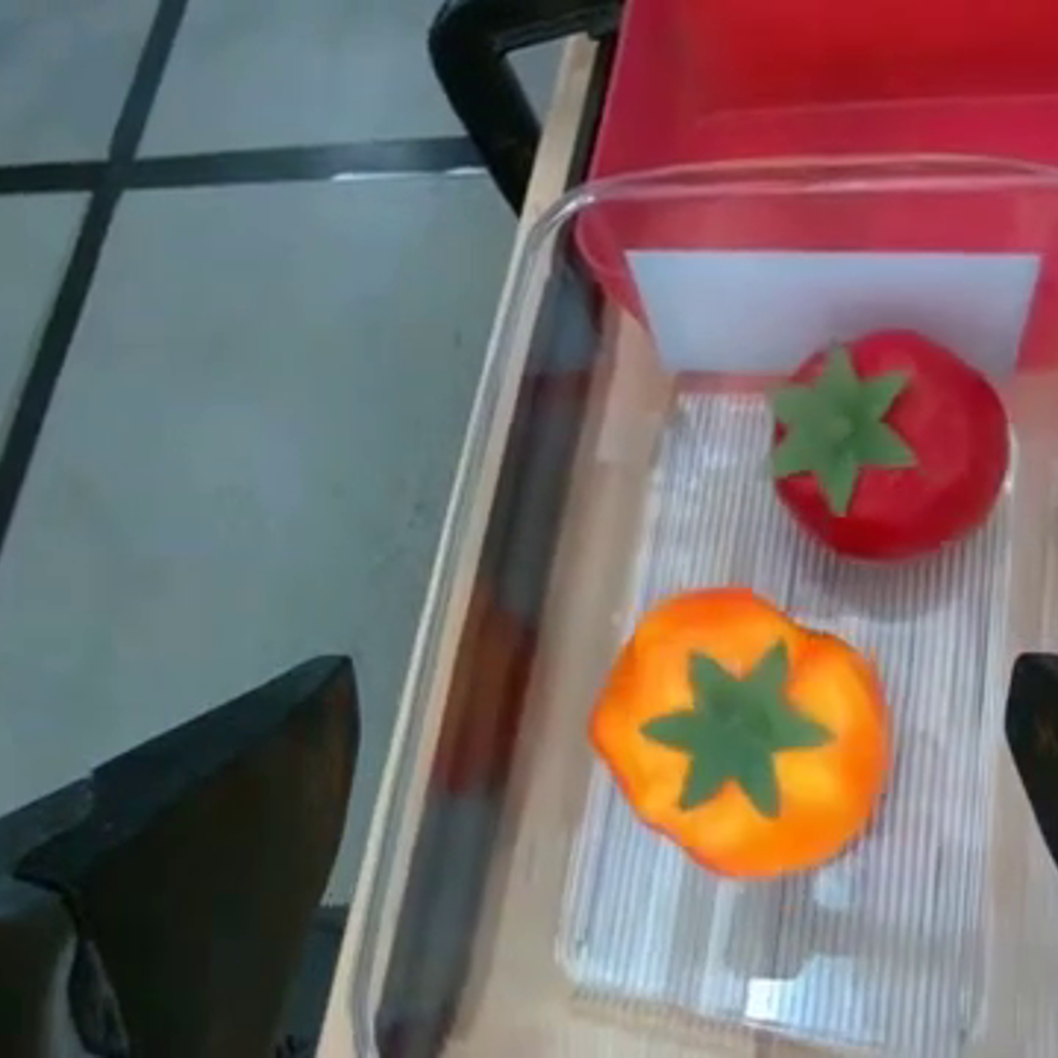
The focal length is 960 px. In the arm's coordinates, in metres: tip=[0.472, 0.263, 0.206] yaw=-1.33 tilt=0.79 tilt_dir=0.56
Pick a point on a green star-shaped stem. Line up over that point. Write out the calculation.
Green star-shaped stem: at (742, 724)
Where the gripper would land: (818, 832)
Error right in the image ≈ -0.015 m
Error up in the image ≈ 0.025 m
Image right, in the arm's axes = (cos(yaw), sin(yaw)) = (cos(-1.33), sin(-1.33)) = (0.238, -0.971)
Image up, in the arm's axes = (-sin(yaw), cos(yaw)) = (0.971, 0.238)
Move = error right × image right + error up × image up = -0.015 × (0.238, -0.971) + 0.025 × (0.971, 0.238) = (0.021, 0.021) m
New position = tip + move = (0.472, 0.263) + (0.021, 0.021) = (0.493, 0.284) m
Length of the move = √(0.021² + 0.021²) = 0.030 m
Lined up before the move (within 0.02 m)? 0.030 ≥ 0.02, so no
